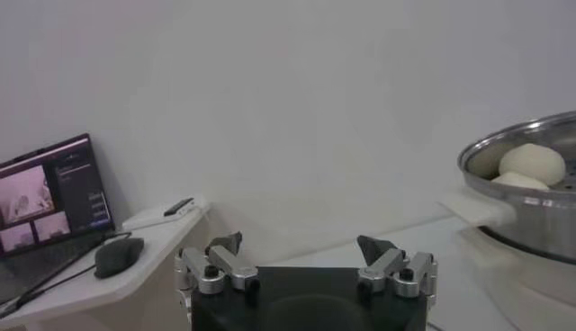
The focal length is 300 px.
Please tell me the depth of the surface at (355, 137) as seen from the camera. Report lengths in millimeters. Approx. 673 mm
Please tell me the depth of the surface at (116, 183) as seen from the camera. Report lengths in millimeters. Approx. 760 mm
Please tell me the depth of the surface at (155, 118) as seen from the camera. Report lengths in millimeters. Approx. 715 mm
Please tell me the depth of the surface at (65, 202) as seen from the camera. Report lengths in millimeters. Approx. 752 mm
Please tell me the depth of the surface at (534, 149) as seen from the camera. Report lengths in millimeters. Approx. 414 mm
